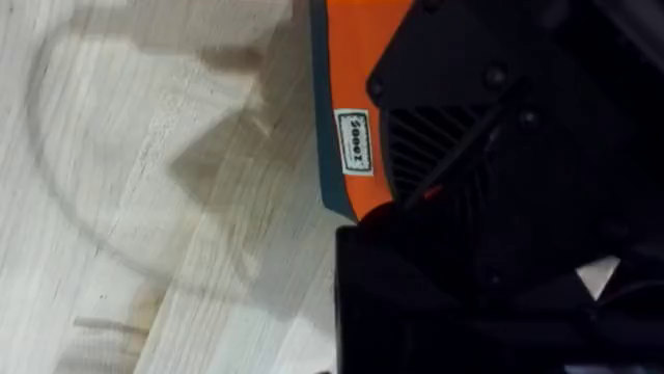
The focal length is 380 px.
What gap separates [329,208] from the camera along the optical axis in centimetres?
25.4

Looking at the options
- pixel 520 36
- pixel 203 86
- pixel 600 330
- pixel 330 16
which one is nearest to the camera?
pixel 600 330

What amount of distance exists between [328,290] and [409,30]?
193 mm

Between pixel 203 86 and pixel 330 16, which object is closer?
pixel 330 16

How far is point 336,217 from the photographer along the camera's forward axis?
269 millimetres

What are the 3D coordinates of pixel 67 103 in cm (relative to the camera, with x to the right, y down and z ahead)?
(-14.7, -4.9, 21.3)

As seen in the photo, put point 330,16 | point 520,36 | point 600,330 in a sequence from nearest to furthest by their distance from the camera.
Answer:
point 600,330 < point 520,36 < point 330,16

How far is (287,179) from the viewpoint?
0.254 metres

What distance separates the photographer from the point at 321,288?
0.279 metres

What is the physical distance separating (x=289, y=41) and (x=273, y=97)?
35 millimetres

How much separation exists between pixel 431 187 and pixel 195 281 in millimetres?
171

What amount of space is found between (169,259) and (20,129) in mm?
110

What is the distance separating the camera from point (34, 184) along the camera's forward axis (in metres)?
0.218

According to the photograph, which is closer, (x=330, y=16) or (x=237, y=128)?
(x=330, y=16)

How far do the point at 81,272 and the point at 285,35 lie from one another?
0.194 metres

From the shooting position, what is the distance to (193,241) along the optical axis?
0.248 m

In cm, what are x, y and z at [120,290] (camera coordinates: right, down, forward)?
(-13.5, 6.4, 24.4)

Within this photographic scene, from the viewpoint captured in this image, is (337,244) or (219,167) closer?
(337,244)

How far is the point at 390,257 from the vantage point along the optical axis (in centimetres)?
11.6

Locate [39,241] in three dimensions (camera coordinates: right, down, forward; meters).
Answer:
(-0.173, 0.030, 0.226)

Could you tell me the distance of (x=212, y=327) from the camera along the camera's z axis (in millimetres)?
266

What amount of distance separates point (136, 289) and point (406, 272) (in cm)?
20.5

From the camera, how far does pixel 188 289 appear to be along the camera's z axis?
255mm
